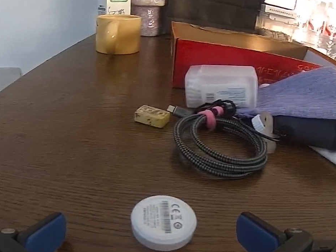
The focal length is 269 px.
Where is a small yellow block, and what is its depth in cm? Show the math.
Position in the image: (150, 116)
Edge pixels: (135, 111), (168, 121)
Apparent size = sqrt((168 - 135)**2 + (121 - 111)**2) = 34 px
Actual size ~ 3.6 cm
Distance = focal length * actual size / apparent size = 269 * 3.6 / 34 = 28.5 cm
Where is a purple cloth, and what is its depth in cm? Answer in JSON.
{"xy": [306, 96], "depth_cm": 28.2}
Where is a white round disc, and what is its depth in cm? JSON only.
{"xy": [163, 222], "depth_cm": 15.7}
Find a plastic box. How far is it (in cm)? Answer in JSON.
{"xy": [221, 85], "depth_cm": 28.6}
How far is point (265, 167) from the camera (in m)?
0.23
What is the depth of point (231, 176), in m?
0.21
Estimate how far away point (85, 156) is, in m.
0.23
